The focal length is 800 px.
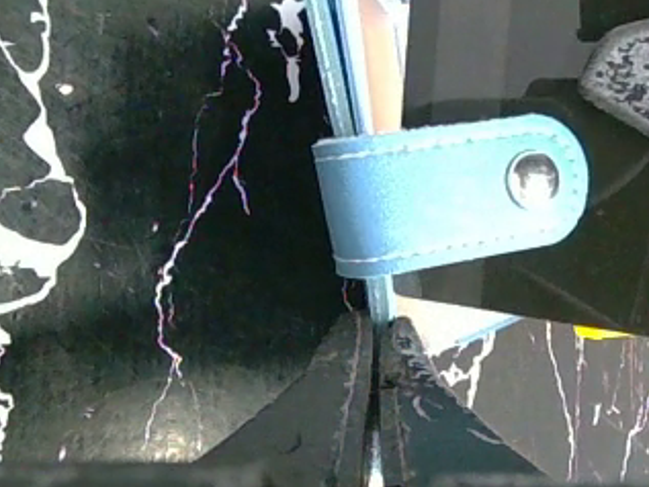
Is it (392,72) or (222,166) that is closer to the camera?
(392,72)

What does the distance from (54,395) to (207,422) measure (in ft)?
0.120

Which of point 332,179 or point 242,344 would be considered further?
point 242,344

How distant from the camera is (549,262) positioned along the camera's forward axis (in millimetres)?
144

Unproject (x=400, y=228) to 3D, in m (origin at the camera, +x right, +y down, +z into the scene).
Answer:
(0.012, -0.002, 0.122)

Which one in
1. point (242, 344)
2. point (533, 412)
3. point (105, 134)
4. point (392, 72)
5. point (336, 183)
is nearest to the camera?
point (336, 183)

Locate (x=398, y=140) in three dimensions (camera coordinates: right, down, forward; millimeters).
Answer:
(11, -16, 122)

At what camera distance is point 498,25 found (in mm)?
138

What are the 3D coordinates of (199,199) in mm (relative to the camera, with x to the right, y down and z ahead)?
(-28, -10, 183)

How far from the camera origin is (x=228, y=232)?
0.617ft

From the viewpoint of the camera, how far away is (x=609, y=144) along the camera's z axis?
0.449 feet

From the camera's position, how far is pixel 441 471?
0.079 metres

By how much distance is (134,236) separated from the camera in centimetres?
17.2

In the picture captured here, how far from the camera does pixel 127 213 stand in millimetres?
172

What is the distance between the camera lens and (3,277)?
0.154m

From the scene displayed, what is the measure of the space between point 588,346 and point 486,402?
63 mm

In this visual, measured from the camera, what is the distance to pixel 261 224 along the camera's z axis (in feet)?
0.638

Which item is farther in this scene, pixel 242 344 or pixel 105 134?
pixel 242 344

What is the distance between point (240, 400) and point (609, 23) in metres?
0.115

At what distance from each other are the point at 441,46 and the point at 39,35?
79 mm

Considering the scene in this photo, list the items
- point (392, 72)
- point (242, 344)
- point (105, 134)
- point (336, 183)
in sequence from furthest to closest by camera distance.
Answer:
point (242, 344)
point (105, 134)
point (392, 72)
point (336, 183)

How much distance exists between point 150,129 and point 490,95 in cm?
7.6

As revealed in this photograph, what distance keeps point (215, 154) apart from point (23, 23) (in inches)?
1.93
